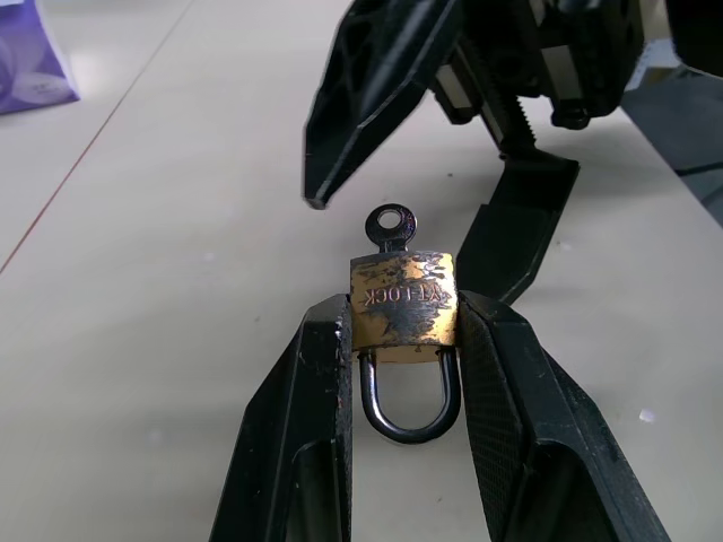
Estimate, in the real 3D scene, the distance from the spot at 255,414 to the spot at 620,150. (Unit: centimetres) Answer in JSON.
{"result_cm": 30.3}

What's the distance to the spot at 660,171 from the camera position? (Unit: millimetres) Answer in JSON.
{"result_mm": 274}

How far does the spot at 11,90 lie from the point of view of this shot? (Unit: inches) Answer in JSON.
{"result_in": 11.6}

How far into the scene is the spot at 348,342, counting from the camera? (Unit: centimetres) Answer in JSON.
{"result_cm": 8.5}

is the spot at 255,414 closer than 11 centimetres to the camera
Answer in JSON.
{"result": true}

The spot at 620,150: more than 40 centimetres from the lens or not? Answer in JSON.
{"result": false}

